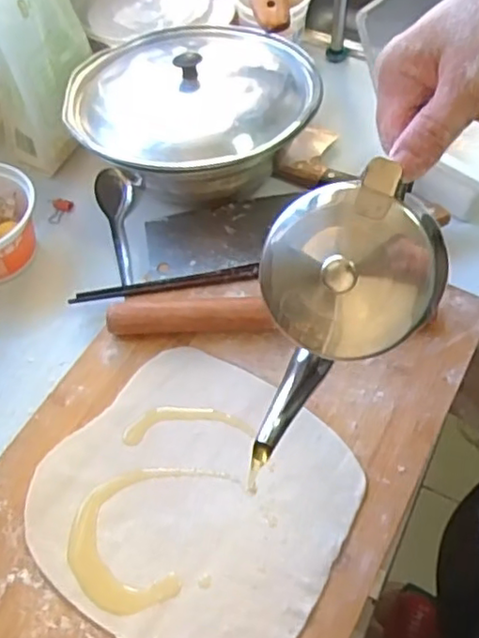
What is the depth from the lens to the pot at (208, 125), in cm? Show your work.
Edges: (62, 106), (321, 105)
Actual size parallel to the image plane ≈ 27.1 cm
Size in the image = √((321 - 62)² + (106 - 105)²) = 259 px
Focal length ≈ 620 px
Depth = focal length · actual size / size in the image = 620 · 27.1 / 259 = 64.9 cm
